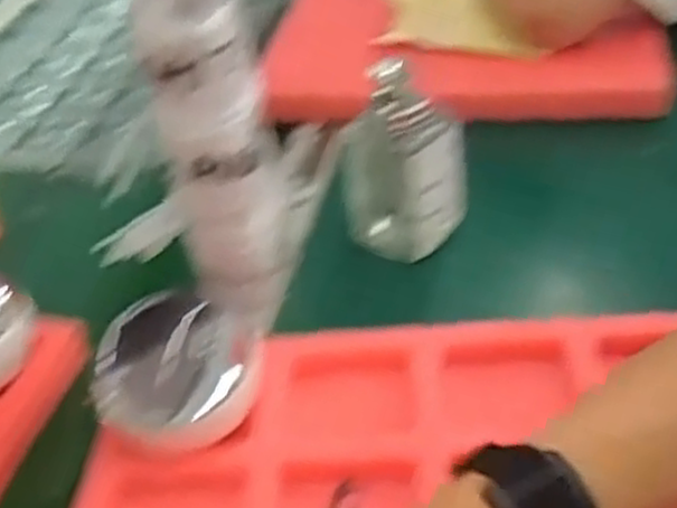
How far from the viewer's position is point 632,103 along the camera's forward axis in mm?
630

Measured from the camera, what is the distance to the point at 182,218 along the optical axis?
486 millimetres

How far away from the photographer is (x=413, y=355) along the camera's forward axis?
43.6 centimetres

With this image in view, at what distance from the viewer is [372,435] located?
40.1 centimetres

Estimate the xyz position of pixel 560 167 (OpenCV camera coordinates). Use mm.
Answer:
(187, -73, 709)

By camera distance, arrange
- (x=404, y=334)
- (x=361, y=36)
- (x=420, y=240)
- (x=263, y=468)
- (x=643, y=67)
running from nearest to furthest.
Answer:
(x=263, y=468) → (x=404, y=334) → (x=420, y=240) → (x=643, y=67) → (x=361, y=36)

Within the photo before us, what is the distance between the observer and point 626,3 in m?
0.67

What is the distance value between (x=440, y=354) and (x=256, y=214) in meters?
0.14

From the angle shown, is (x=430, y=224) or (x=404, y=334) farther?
(x=430, y=224)

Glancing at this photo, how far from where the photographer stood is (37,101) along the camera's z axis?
802mm

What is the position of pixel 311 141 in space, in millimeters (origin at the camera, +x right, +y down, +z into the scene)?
(-21, -89, 672)

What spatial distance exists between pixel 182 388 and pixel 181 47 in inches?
6.46

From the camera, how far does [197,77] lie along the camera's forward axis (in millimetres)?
428

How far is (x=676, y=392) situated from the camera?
314mm

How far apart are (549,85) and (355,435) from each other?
0.36m

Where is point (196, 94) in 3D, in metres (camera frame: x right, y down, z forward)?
(-0.072, -0.081, 0.433)

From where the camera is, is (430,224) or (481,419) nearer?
(481,419)

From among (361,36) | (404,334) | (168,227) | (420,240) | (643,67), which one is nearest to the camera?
(404,334)

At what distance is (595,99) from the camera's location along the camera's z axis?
631 mm

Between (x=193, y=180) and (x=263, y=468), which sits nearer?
(x=263, y=468)

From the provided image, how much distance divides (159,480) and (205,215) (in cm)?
15.6

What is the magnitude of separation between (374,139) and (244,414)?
0.21 metres

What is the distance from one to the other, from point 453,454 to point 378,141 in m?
0.22
